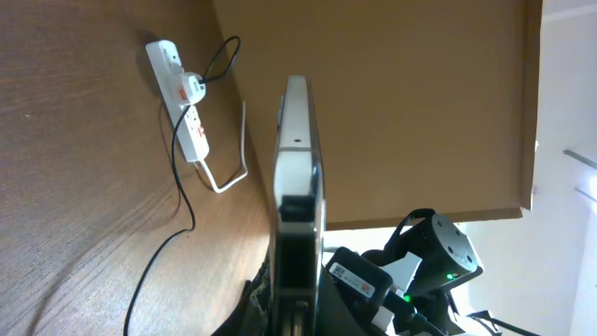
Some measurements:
Prompt: Which of the spot at pixel 555,283 or the spot at pixel 395,156 is the shorter distance from the camera?
Response: That would be the spot at pixel 395,156.

Prompt: Tell me the distance from the viewpoint to the spot at pixel 512,34. A rough figure will do.
Response: That's 29 inches.

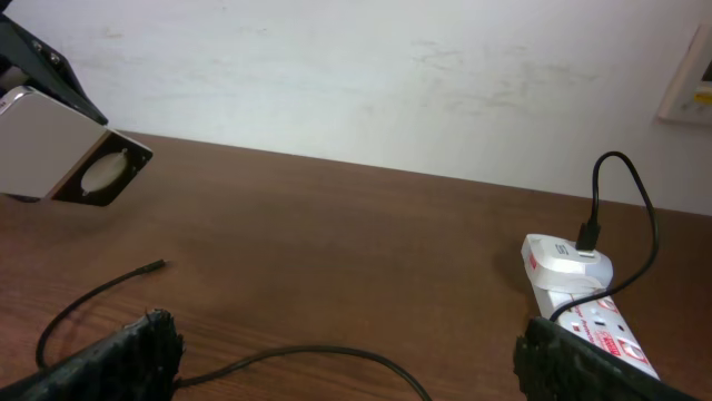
Prompt: Which of the spot at pixel 32,78 or the spot at pixel 455,302 is the shorter distance from the camera?
Response: That would be the spot at pixel 32,78.

Prompt: Tell me the distance from the viewpoint to the spot at pixel 25,290. A rough figure will do.
Response: That's 13 inches.

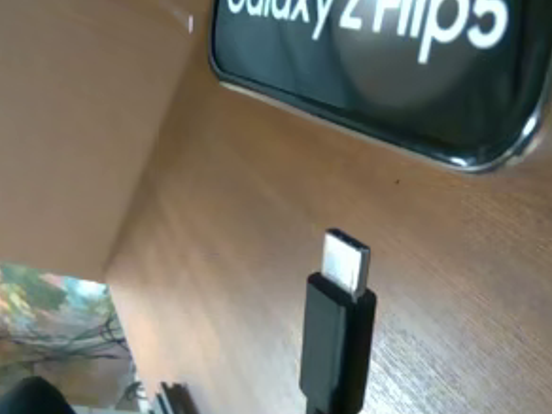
Prompt: Which of the spot at pixel 74,207 or the spot at pixel 259,261 is the shorter distance from the camera?
Response: That would be the spot at pixel 259,261.

Prompt: Tell me the distance from the viewpoint to the spot at pixel 318,163. A rough figure will do.
Response: That's 20 inches.

